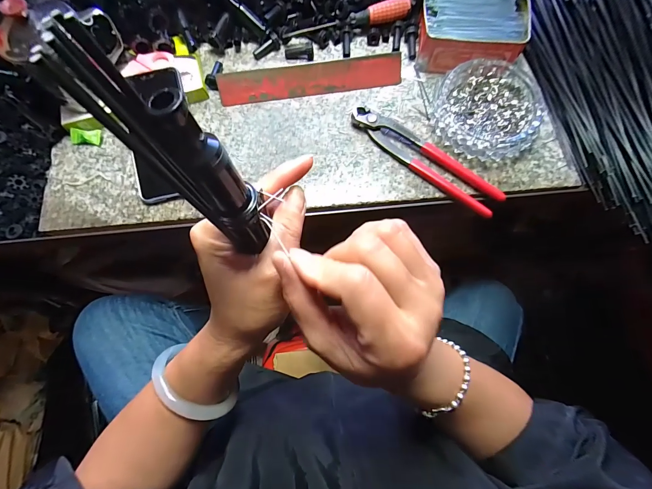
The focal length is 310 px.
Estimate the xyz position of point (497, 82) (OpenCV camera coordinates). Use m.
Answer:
(0.211, -0.199, 0.376)

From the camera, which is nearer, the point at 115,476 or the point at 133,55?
the point at 115,476

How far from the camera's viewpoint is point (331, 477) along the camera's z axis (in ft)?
0.733

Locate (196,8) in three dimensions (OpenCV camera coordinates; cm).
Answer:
(-16.9, -30.7, 39.9)

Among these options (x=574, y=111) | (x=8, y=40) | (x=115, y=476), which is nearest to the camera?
(x=115, y=476)

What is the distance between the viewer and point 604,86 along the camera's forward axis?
364 millimetres

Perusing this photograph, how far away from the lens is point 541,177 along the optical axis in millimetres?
358

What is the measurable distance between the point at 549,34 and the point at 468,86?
0.450ft

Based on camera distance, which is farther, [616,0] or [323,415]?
[616,0]

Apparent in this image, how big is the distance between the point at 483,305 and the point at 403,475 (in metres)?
0.347

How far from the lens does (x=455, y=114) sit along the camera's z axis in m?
0.363

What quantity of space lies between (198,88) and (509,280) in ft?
3.478

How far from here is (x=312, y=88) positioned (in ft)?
1.299

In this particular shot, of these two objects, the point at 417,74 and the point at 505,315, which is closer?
the point at 417,74

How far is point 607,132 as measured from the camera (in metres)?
0.353

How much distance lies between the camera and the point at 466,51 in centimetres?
37.6

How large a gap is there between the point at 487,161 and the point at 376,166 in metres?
0.130

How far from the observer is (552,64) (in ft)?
1.268

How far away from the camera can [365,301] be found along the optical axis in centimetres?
13.2

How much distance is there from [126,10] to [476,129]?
0.441m

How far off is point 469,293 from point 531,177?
0.228 m

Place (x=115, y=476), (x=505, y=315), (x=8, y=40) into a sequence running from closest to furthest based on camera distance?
(x=115, y=476) → (x=8, y=40) → (x=505, y=315)

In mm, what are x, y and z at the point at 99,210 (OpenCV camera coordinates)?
(-268, -41, 363)
